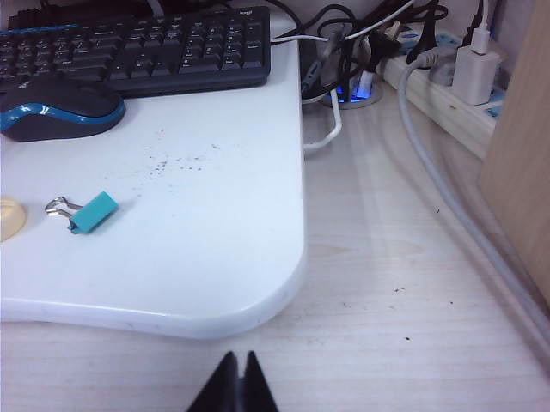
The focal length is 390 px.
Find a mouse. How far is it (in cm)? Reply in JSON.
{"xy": [48, 107], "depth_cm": 29.4}
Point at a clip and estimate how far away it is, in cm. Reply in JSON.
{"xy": [90, 215], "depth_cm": 22.3}
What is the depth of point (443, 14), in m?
0.467
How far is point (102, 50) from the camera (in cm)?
38.5
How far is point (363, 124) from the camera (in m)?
0.404
